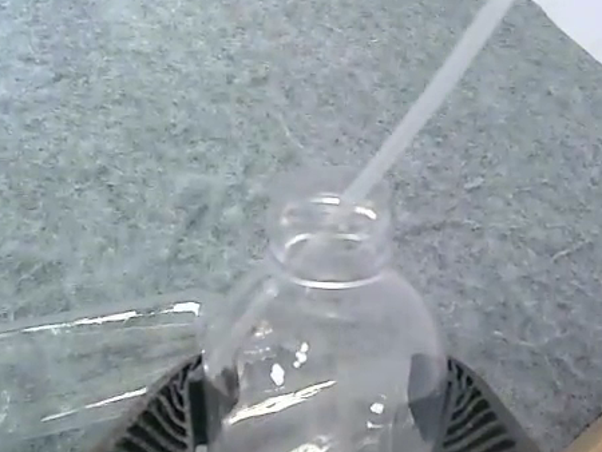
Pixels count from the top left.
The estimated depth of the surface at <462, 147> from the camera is 33.8 cm.
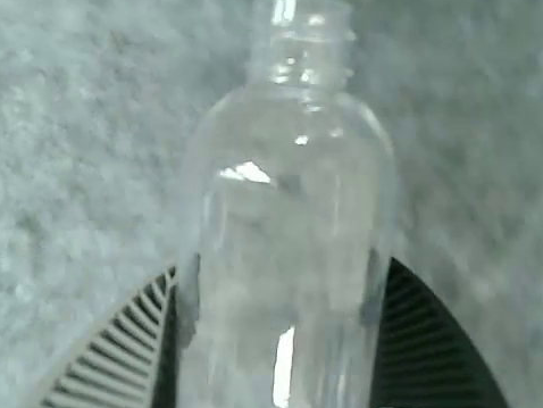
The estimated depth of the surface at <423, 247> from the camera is 13.7 cm.
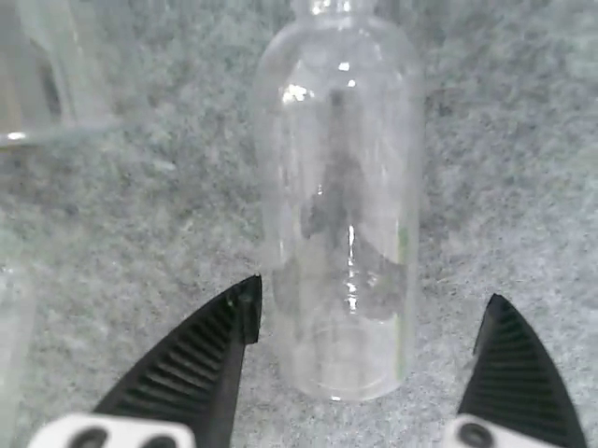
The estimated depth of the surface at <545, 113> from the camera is 13.0 cm.
